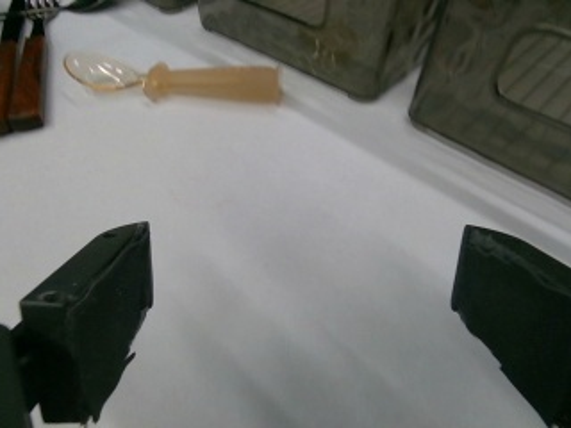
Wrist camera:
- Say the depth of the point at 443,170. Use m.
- About 0.185 m from the camera.
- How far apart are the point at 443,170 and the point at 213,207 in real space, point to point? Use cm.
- Estimated: 10.8 cm.
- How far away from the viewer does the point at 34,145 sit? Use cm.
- Looks like 19.6 cm.
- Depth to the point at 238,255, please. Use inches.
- Estimated at 6.0 in.
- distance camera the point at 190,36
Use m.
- Somewhere near 0.270 m.
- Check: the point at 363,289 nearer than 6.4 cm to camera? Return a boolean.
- False
